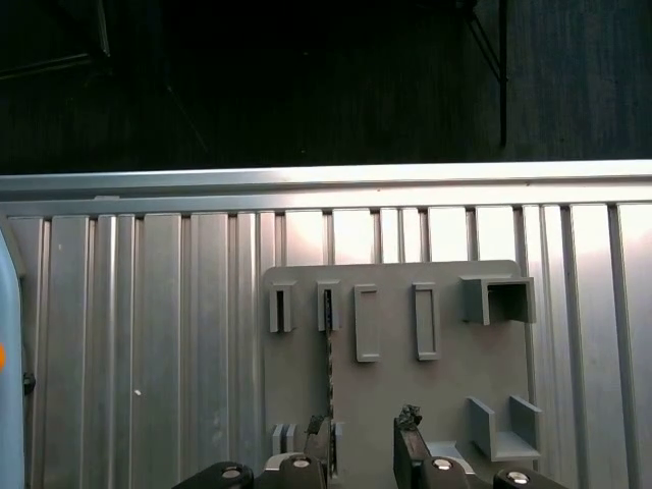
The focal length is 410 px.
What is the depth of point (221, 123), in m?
1.155
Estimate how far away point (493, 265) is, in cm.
32.8
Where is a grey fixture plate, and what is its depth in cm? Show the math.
Location: (405, 346)
Edges: (265, 380), (526, 371)
Size in pixels = √((526 − 265)² + (380 − 371)²) = 261 px
True size ≈ 20.9 cm
Depth = focal length × true size ÷ size in pixels = 410 × 20.9 ÷ 261 = 32.8 cm
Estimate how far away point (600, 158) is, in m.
1.129
